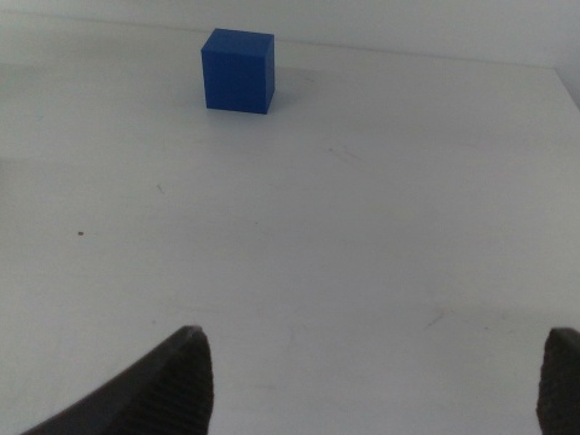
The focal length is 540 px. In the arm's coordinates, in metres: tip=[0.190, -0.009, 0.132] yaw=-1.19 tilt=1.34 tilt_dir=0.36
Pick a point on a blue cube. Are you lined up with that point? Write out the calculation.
Blue cube: pixel (238, 52)
Where the gripper would land if lowered straight down: below the image
Offset right in the image ≈ -0.092 m
Offset up in the image ≈ 0.359 m
Image right, in the arm's axes = (cos(yaw), sin(yaw)) = (cos(-1.19), sin(-1.19)) = (0.372, -0.928)
Image up, in the arm's axes = (-sin(yaw), cos(yaw)) = (0.928, 0.372)
Move = offset right × image right + offset up × image up = -0.092 × (0.372, -0.928) + 0.359 × (0.928, 0.372) = (0.299, 0.219) m
Goal = tip + move = (0.190, -0.009) + (0.299, 0.219) = (0.489, 0.210) m
Length of the move = √(0.299² + 0.219²) = 0.371 m
Lined up (within 0.02 m)? 0.371 ≥ 0.02, so no
